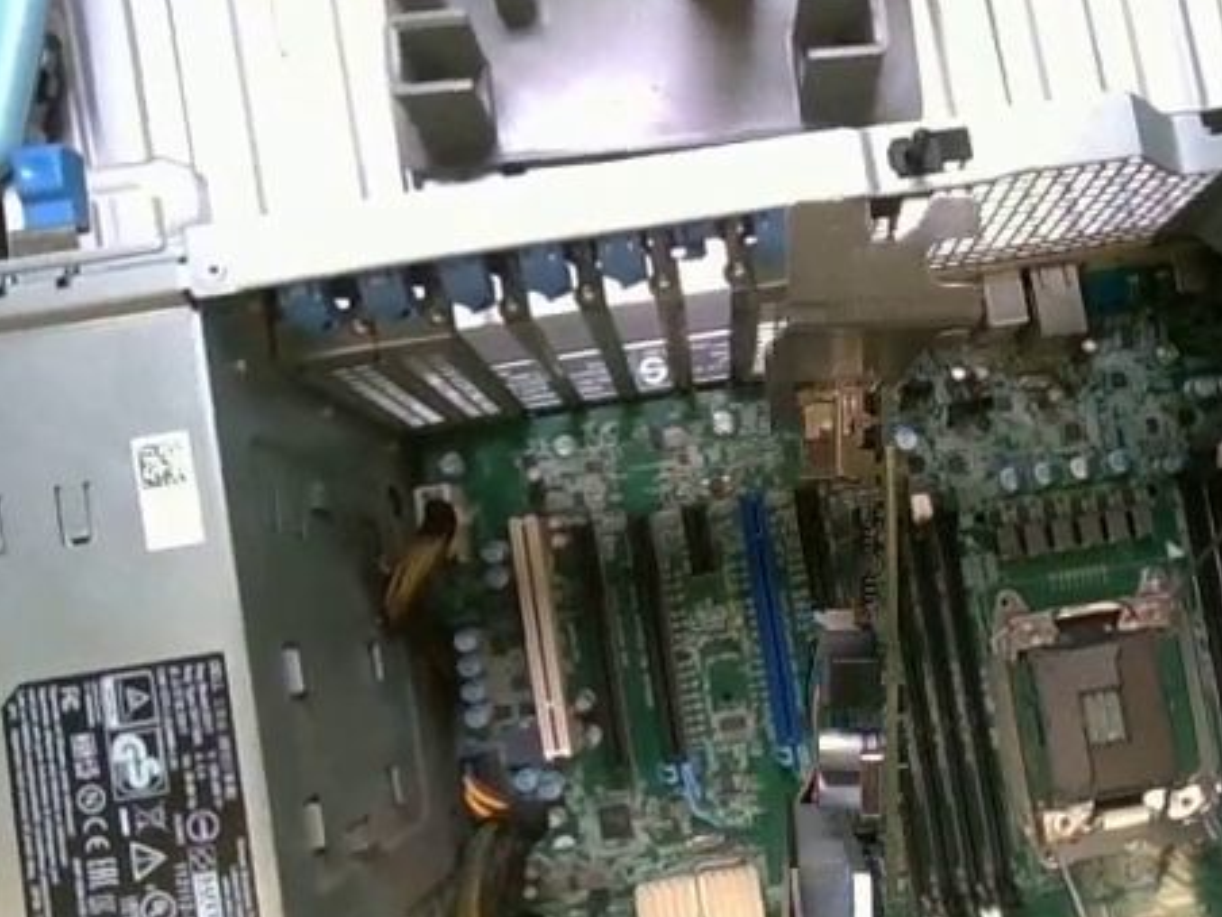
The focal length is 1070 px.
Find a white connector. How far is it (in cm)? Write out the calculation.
Pixel: (536, 639)
Edges: (524, 518), (563, 758)
Span in pixels = sqrt((563 - 524)**2 + (758 - 518)**2) = 243 px
Real span ~ 8.5 cm
Distance from the camera = focal length * real span / span in pixels = 1070 * 8.5 / 243 = 37.4 cm
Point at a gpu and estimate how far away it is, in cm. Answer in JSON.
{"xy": [825, 888], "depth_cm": 12.9}
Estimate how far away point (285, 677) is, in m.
0.258
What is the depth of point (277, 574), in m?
0.263
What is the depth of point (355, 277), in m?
0.274
